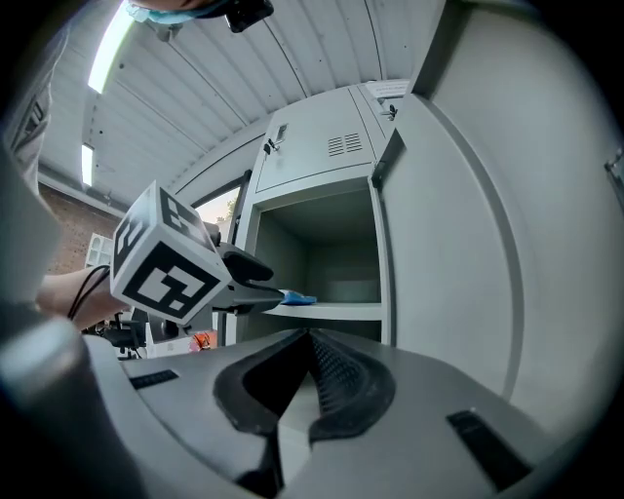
- the spot at pixel x=426, y=180 depth from viewpoint: 10 cm.
- the spot at pixel x=327, y=359 z distance from camera: 8 cm.
- the spot at pixel x=267, y=350 observed depth: 7 cm.
- depth to the spot at pixel x=204, y=159: 157 cm.
